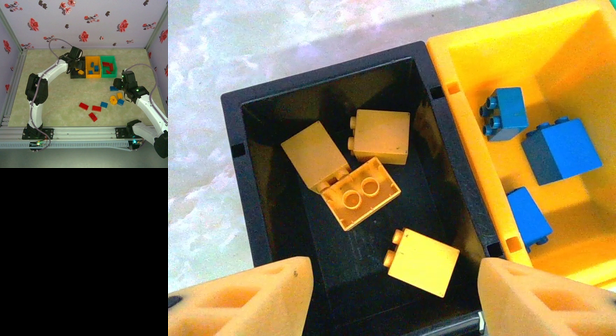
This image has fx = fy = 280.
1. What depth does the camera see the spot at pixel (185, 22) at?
About 24.8 centimeters
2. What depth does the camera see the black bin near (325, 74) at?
About 15.5 centimeters
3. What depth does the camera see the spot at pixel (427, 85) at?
About 15.4 centimeters
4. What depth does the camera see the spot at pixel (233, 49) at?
About 24.3 centimeters
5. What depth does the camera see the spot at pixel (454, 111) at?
About 15.1 centimeters
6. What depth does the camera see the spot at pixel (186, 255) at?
About 20.7 centimeters
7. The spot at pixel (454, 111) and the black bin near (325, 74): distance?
About 7.5 centimeters
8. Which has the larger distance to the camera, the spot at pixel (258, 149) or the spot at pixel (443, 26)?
The spot at pixel (443, 26)
